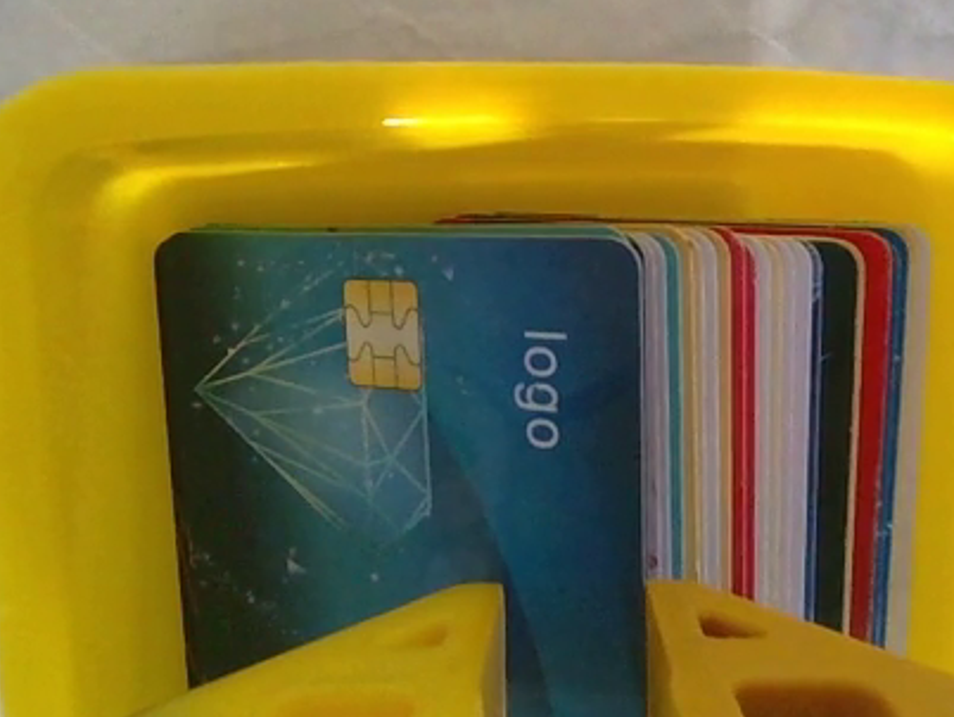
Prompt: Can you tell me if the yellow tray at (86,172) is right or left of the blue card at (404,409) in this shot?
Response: left

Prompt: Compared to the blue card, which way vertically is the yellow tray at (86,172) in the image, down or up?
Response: up

